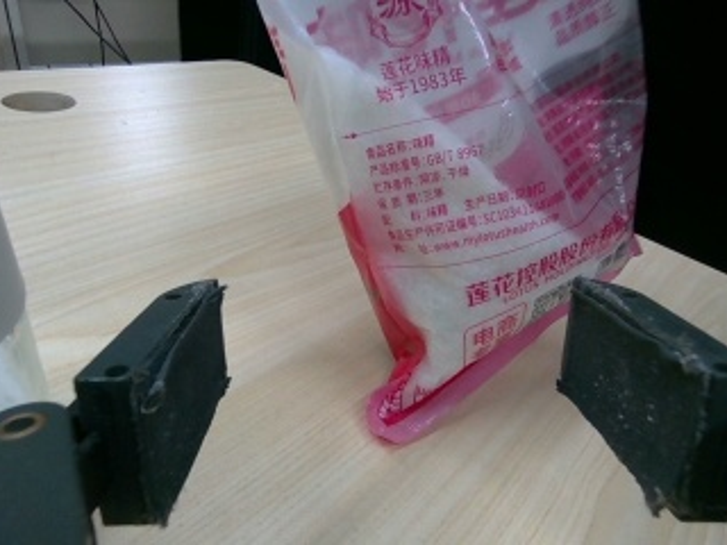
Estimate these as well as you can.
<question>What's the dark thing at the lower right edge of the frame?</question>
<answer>a black gripper finger</answer>
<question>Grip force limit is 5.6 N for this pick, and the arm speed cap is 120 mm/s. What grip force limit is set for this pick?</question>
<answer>5.6 N</answer>
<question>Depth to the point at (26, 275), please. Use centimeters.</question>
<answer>21.0 centimeters</answer>
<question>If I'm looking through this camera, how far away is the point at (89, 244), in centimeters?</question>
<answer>23.6 centimeters</answer>
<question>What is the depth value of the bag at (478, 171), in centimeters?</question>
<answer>15.6 centimeters</answer>
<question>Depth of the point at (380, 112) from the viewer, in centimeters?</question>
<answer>14.7 centimeters</answer>
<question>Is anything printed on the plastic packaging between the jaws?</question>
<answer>Yes, it has Chinese text printed on it.</answer>
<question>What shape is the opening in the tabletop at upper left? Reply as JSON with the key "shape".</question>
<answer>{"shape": "round"}</answer>
